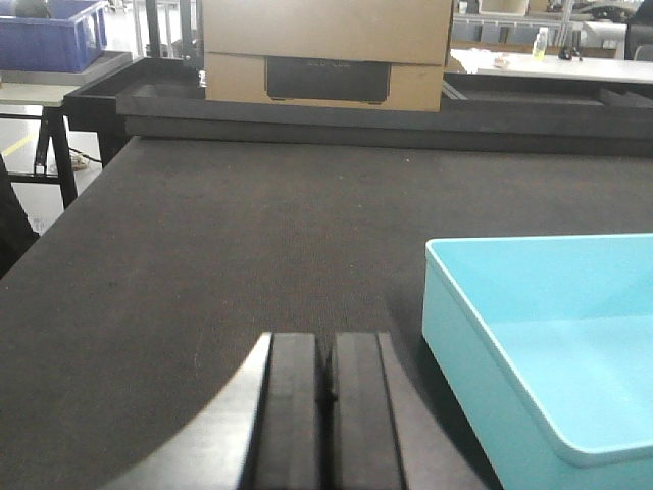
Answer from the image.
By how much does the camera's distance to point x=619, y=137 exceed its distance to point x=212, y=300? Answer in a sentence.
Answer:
Behind point x=212, y=300, at a greater camera distance, sits point x=619, y=137, by 0.469 meters.
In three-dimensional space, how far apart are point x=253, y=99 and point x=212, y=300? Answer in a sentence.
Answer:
The real-world distance between point x=253, y=99 and point x=212, y=300 is approximately 0.537 meters.
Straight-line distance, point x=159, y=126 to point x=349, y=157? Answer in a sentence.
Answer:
A string stretched from point x=159, y=126 to point x=349, y=157 would measure 0.365 meters.
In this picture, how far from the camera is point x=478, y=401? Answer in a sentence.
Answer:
Relative to the camera, point x=478, y=401 sits at a depth of 0.383 meters.
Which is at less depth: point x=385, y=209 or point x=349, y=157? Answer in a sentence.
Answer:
Of point x=385, y=209 and point x=349, y=157, the camera is closer to point x=385, y=209.
